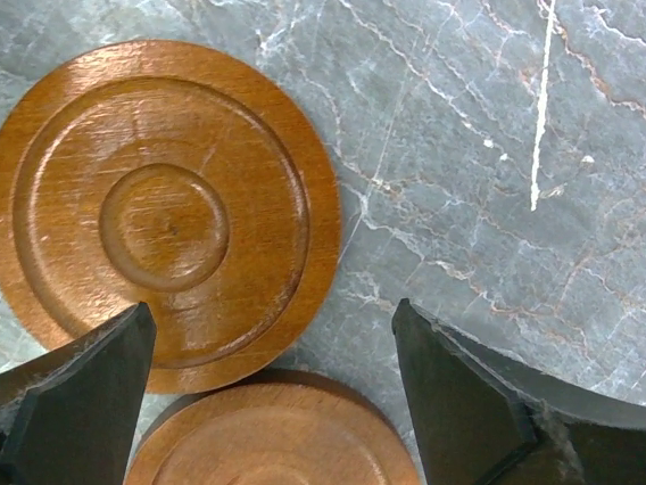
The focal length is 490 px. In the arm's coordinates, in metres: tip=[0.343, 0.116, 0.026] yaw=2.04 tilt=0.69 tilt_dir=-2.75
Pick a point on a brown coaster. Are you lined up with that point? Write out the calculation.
Brown coaster: pixel (162, 194)
Where the gripper would land, going straight down: (271, 304)
Gap right in the picture ≈ -0.034 m
Gap up in the picture ≈ 0.035 m
Picture right, in the arm's axes = (cos(yaw), sin(yaw)) = (cos(2.04), sin(2.04)) = (-0.452, 0.892)
Picture up, in the arm's axes = (-sin(yaw), cos(yaw)) = (-0.892, -0.452)
Move = gap right * picture right + gap up * picture up = -0.034 * (-0.452, 0.892) + 0.035 * (-0.892, -0.452) = (-0.016, -0.046) m
Goal = tip + move = (0.343, 0.116) + (-0.016, -0.046) = (0.327, 0.070) m
Length of the move = sqrt((-0.016)^2 + (-0.046)^2) = 0.049 m
Lined up (within 0.02 m)? 0.049 >= 0.02, so no
